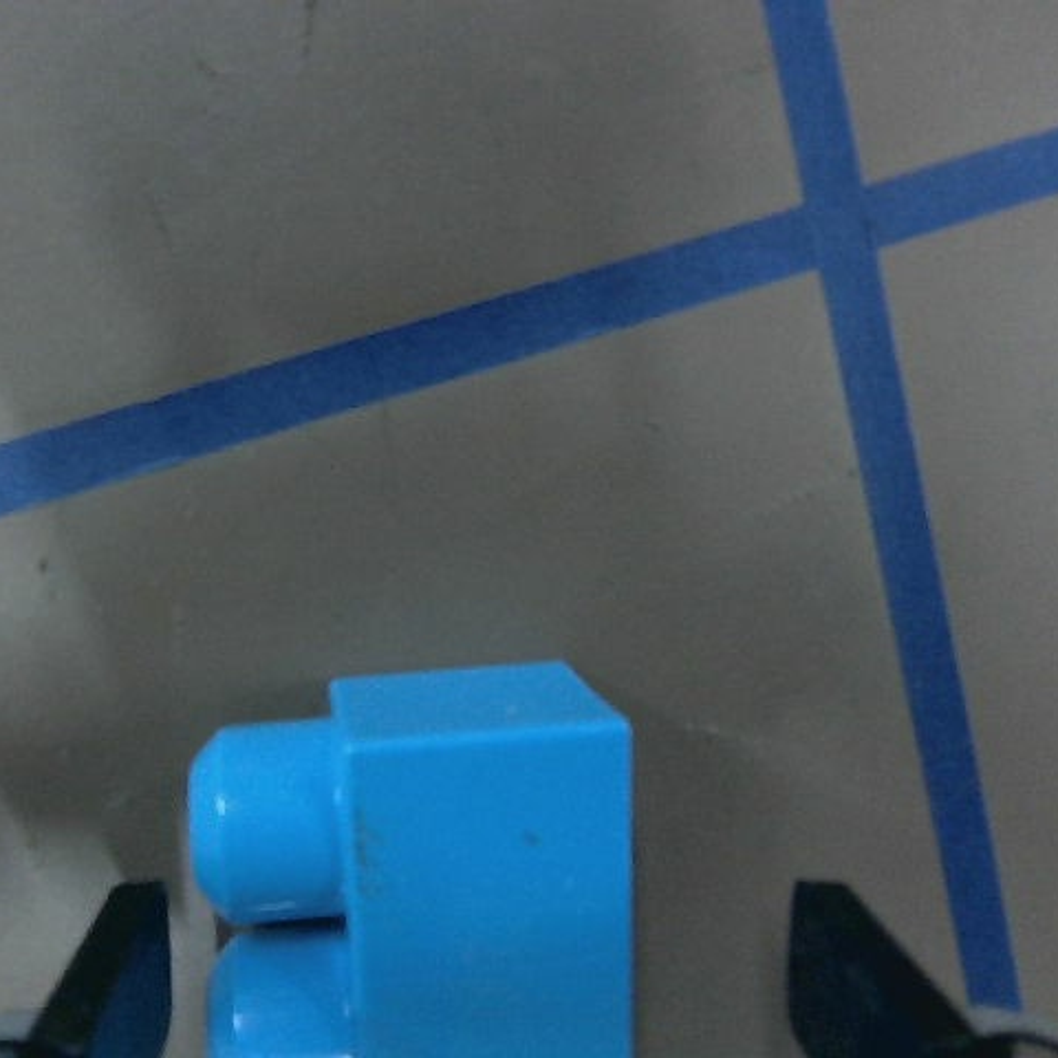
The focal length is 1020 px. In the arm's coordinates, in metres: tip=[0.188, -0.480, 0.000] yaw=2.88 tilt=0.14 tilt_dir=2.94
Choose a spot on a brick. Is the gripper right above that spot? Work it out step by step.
Brick: at (446, 862)
Where the gripper would land: (486, 899)
Offset right in the image ≈ -0.010 m
Offset up in the image ≈ 0.018 m
Image right, in the arm's axes = (cos(yaw), sin(yaw)) = (cos(2.88), sin(2.88)) = (-0.966, 0.259)
Image up, in the arm's axes = (-sin(yaw), cos(yaw)) = (-0.259, -0.966)
Move = offset right * image right + offset up * image up = -0.010 * (-0.966, 0.259) + 0.018 * (-0.259, -0.966) = (0.005, -0.020) m
New position = tip + move = (0.188, -0.480) + (0.005, -0.020) = (0.193, -0.500) m
Distance to move = sqrt(0.005^2 + (-0.020)^2) = 0.021 m
Lined up (within 0.02 m)? 0.021 >= 0.02, so no
